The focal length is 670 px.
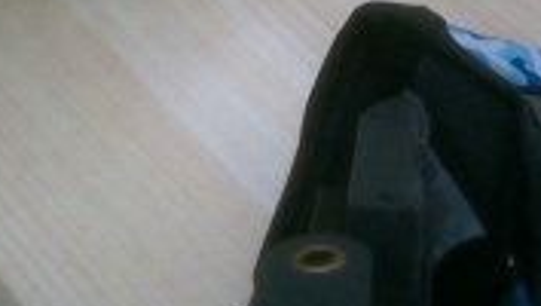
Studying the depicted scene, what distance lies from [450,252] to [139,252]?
97mm

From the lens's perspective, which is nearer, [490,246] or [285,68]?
[490,246]

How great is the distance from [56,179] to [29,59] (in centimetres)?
3.8

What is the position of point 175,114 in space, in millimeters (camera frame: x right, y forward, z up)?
(-23, 179, 10)

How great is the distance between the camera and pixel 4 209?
175mm

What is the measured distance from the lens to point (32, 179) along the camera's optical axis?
17.7 cm

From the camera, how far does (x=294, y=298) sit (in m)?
0.06

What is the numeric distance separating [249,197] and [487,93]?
85 mm

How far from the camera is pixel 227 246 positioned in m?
0.16

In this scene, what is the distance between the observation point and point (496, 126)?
0.09m

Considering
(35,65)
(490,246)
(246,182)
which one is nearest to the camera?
(490,246)

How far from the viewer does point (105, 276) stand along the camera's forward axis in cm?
16.4

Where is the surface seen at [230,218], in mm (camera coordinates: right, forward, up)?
(-8, 165, -15)

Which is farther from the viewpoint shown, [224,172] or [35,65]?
[35,65]

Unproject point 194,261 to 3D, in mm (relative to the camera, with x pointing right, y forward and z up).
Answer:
(-17, 162, -25)

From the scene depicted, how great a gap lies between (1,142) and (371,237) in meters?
0.14

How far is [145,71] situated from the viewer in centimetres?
18.6

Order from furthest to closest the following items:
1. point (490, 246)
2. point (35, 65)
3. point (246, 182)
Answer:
point (35, 65), point (246, 182), point (490, 246)

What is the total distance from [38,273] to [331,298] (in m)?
0.12

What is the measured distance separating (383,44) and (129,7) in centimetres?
11.5

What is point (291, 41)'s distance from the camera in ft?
0.60

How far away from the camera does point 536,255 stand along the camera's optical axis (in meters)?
0.08

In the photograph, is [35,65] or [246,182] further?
[35,65]
